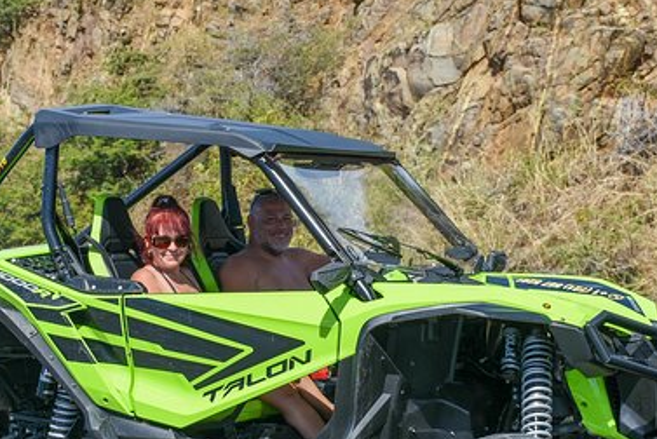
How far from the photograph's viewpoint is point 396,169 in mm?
7074

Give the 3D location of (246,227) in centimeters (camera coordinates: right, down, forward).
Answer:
(-42, 4, 760)

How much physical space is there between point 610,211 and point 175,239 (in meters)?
9.84

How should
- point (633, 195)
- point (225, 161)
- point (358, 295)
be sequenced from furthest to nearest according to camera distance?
point (633, 195) → point (225, 161) → point (358, 295)

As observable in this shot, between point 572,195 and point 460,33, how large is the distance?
13.2 feet

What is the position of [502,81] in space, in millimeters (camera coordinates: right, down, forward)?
(2158, -1716, 18551)

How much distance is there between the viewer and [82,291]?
6.59m

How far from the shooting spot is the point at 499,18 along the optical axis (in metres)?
19.1

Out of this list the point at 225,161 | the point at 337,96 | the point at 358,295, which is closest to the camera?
the point at 358,295

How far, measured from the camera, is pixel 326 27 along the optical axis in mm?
23077

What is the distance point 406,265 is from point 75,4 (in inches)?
919

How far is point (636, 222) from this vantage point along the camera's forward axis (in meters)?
15.7

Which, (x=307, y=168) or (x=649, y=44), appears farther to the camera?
(x=649, y=44)

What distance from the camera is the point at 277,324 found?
19.9 ft

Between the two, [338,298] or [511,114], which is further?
[511,114]

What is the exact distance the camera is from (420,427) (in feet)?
20.0

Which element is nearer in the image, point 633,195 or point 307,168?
point 307,168

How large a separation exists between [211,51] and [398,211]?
1724 cm

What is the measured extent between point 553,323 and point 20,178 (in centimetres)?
1098

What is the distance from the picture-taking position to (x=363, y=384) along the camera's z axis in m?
5.87

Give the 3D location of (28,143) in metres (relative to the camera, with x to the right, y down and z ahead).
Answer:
(-1.40, -0.36, 6.90)

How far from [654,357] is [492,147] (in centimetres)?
1247

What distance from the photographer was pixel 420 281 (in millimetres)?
6239
